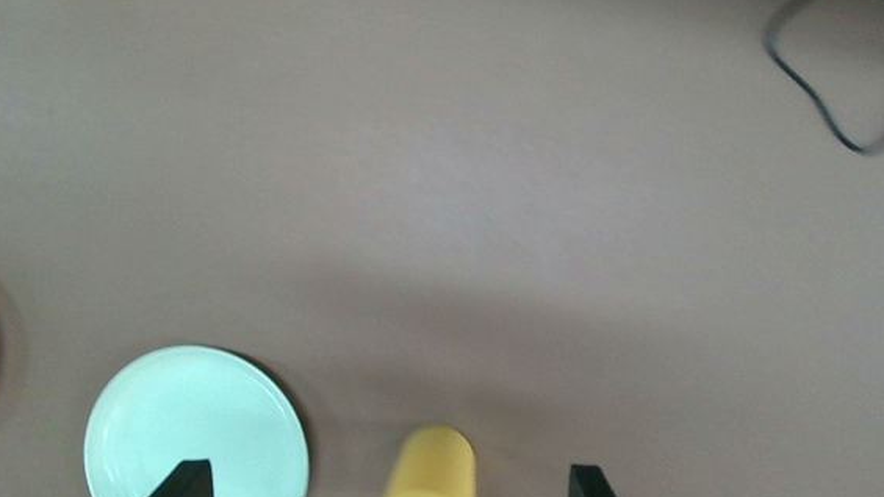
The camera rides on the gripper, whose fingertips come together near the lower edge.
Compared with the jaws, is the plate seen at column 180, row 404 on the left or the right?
left
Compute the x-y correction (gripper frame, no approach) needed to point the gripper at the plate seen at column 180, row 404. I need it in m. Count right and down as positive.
[-0.212, 0.110]
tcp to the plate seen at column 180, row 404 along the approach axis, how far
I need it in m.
0.358
